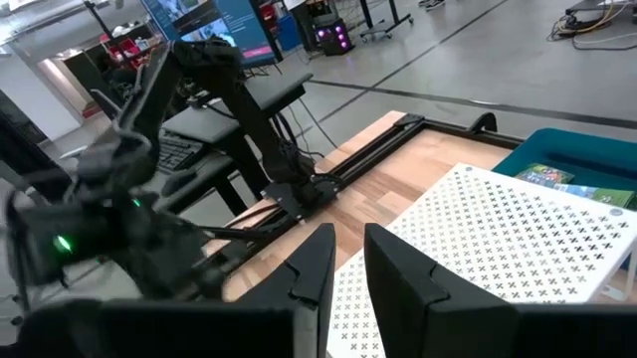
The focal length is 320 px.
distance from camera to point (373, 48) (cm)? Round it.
484 cm

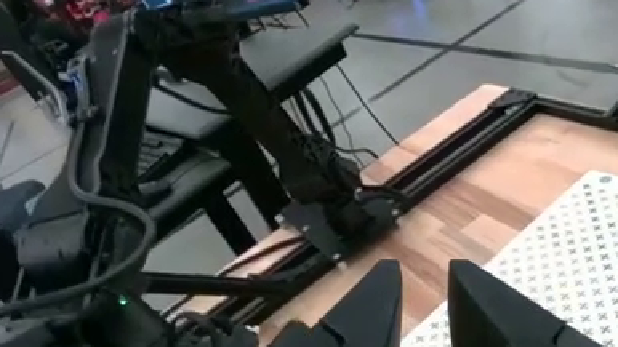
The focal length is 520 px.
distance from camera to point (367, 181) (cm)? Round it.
91 cm

